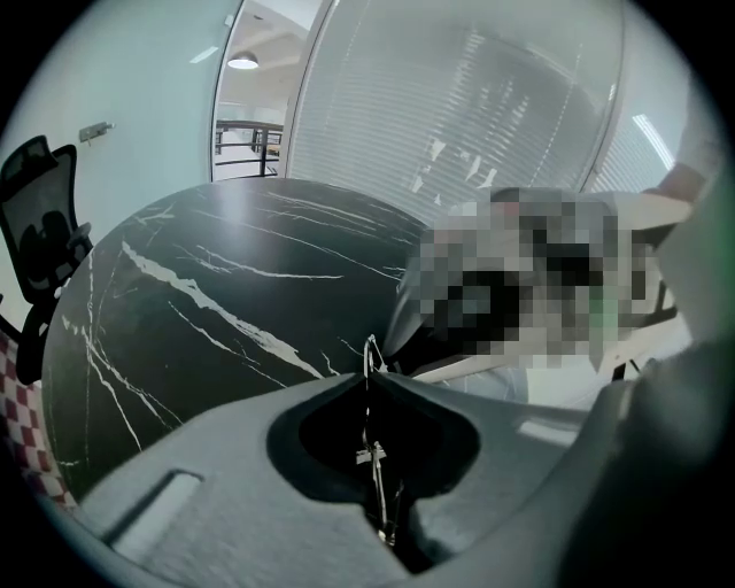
viewer distance to the point at (335,201):
0.425 meters
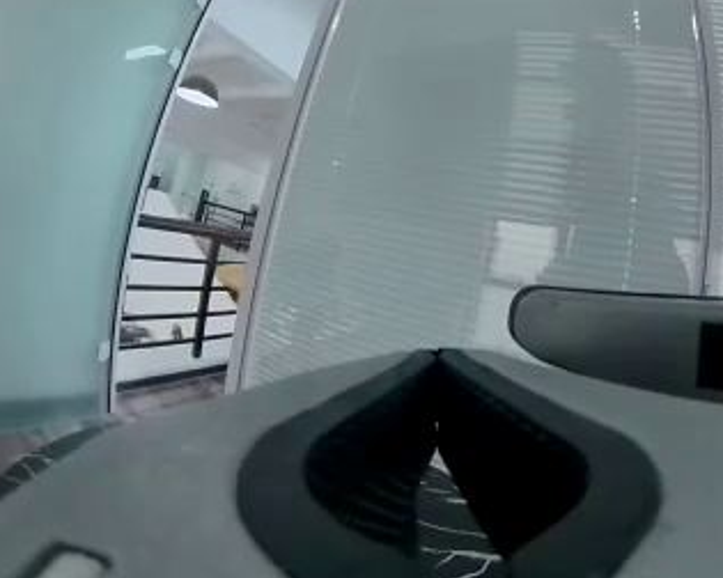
viewer distance to the point at (320,115):
0.963 meters
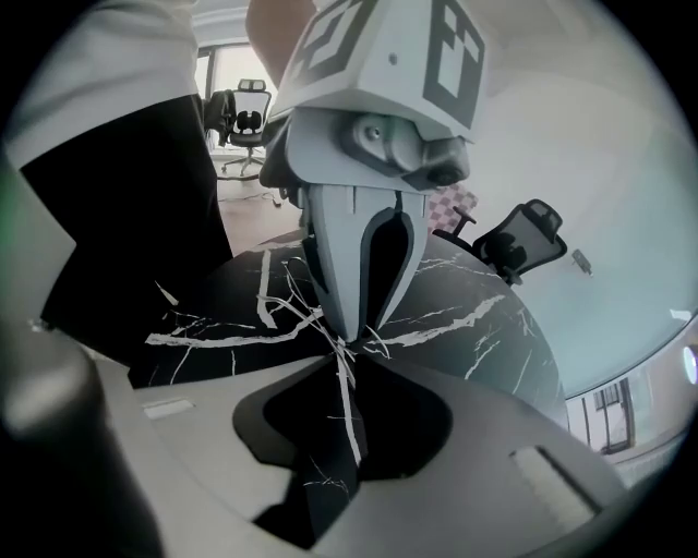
viewer distance to the point at (365,131):
0.062 meters
